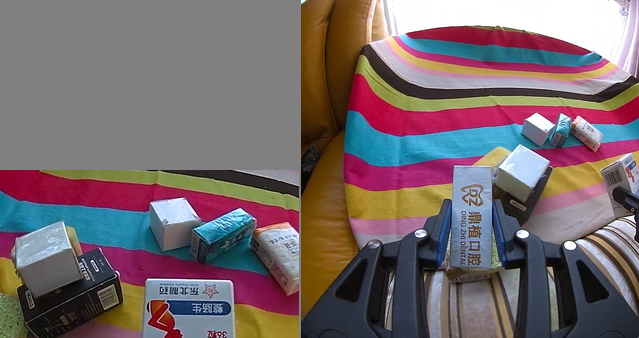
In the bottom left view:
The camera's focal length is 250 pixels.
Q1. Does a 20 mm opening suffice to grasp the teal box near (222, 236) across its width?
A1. no

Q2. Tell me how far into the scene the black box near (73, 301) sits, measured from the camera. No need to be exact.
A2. 179 mm

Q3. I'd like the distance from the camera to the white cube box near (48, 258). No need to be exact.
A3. 156 mm

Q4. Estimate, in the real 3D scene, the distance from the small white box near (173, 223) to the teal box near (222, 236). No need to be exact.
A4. 48 mm

